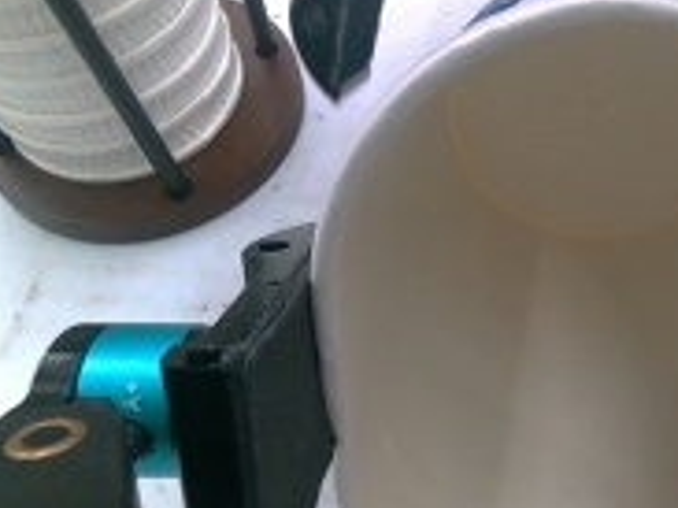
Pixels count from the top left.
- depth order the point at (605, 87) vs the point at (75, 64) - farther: The point at (75, 64)
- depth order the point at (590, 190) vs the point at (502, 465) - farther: The point at (590, 190)
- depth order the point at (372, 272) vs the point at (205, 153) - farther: The point at (205, 153)
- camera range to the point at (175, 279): 268 mm
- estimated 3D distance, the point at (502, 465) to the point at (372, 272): 36 mm
